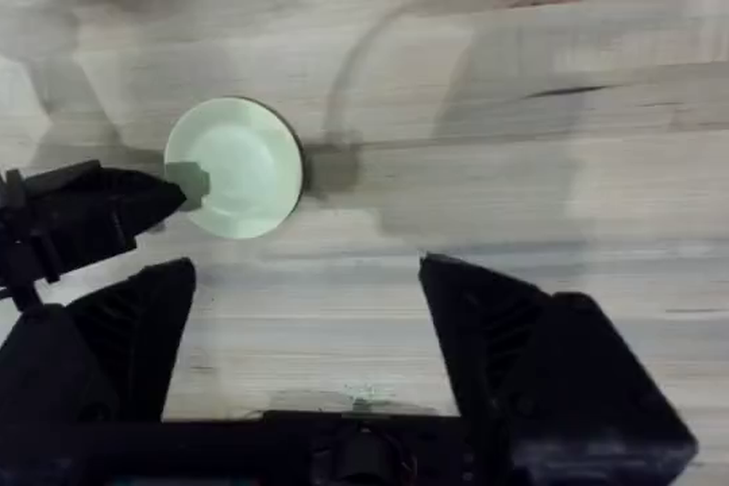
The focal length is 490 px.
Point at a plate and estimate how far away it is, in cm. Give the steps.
Location: (234, 153)
Opposite edges: (202, 104), (270, 230)
Size in the image = sqrt((270 - 202)^2 + (230 - 104)^2) = 143 px
Real size ≈ 11.3 cm
Depth = focal length * real size / size in the image = 490 * 11.3 / 143 = 38.7 cm
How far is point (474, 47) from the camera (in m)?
0.348
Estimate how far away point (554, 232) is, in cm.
37.9
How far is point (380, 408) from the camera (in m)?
0.452
